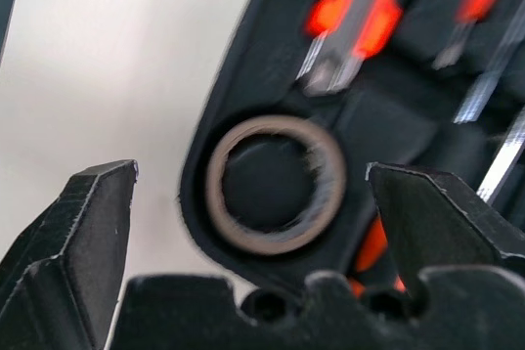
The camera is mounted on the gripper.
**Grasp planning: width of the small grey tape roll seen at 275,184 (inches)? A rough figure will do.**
2 in

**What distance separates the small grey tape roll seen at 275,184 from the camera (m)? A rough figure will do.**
0.13 m

